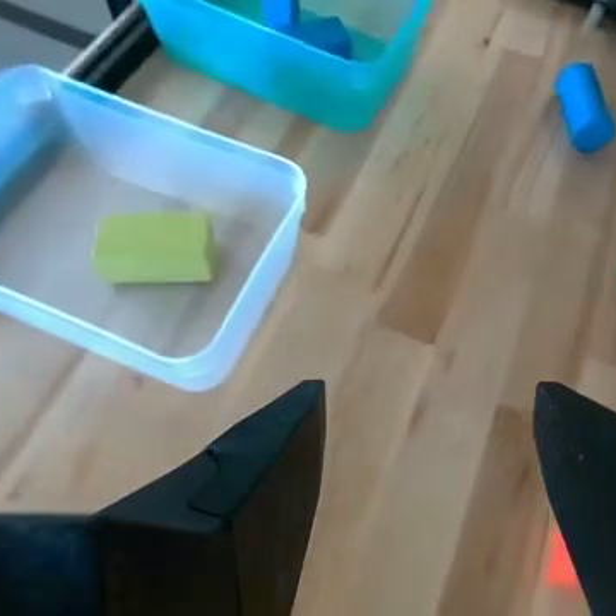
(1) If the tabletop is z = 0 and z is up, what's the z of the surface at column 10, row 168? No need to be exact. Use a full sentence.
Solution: The surface at column 10, row 168 is 23 millimetres above the tabletop.
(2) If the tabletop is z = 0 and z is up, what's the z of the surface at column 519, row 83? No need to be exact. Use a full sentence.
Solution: Relative to the tabletop, the height of the surface at column 519, row 83 is 0 millimetres.
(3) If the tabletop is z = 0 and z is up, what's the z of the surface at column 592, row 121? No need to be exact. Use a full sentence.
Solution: The surface at column 592, row 121 is 25 millimetres above the tabletop.
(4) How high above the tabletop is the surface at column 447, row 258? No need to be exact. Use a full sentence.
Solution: The surface at column 447, row 258 is 0 millimetres above the tabletop.
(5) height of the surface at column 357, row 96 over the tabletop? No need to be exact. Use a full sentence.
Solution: Measured up from the tabletop, the surface at column 357, row 96 is at 39 millimetres.
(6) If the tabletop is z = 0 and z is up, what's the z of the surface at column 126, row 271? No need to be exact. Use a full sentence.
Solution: The surface at column 126, row 271 is 16 millimetres above the tabletop.
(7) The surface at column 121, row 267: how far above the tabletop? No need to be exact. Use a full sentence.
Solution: Measured up from the tabletop, the surface at column 121, row 267 is at 20 millimetres.
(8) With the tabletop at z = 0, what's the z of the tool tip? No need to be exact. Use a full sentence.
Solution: To bring its tips level with the tabletop, the hand must descend 193 millimetres.
